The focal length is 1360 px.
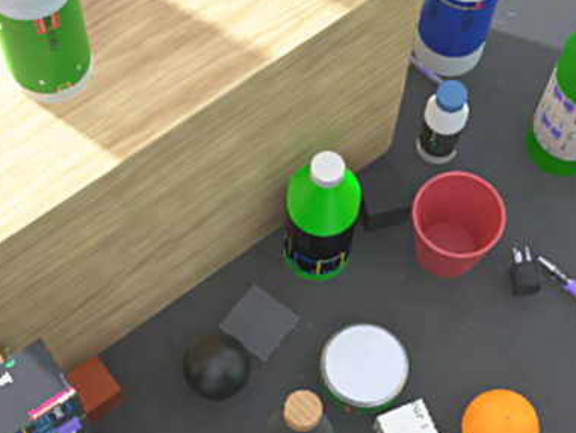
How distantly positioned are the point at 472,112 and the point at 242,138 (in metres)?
0.39

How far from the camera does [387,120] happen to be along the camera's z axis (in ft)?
4.51

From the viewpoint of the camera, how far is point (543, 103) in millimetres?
1378

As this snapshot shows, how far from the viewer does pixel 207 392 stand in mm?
1297

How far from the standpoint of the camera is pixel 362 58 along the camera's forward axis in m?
1.20

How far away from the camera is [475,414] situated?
1.28m

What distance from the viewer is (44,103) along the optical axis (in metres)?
1.06

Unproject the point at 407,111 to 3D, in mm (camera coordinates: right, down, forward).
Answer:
(129, -113, 1473)

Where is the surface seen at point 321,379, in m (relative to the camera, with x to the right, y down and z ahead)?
(0.033, 0.160, 1.340)

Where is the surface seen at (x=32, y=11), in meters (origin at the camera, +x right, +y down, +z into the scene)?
(-0.175, -0.140, 0.940)

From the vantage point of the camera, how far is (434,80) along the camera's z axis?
1484 millimetres

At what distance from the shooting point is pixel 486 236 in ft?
4.50

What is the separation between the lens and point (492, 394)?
4.246ft
